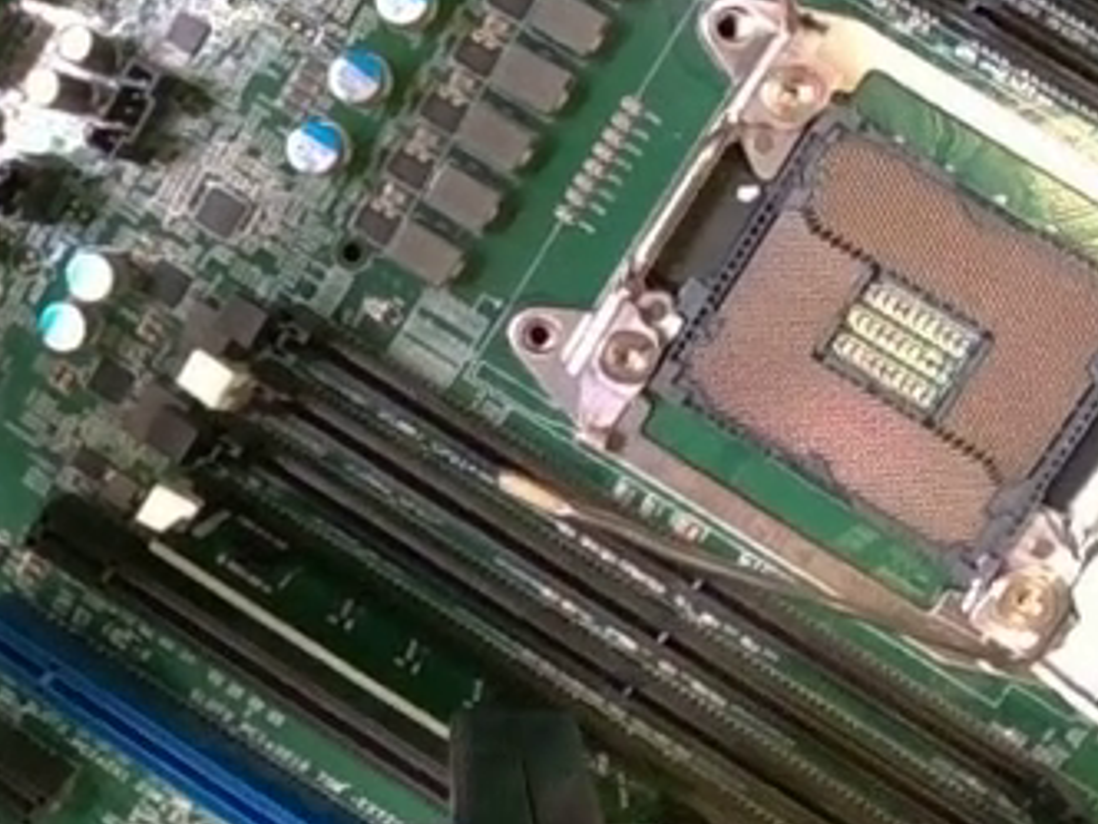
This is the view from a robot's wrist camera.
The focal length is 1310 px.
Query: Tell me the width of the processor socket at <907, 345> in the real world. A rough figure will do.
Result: Approximately 2 inches.
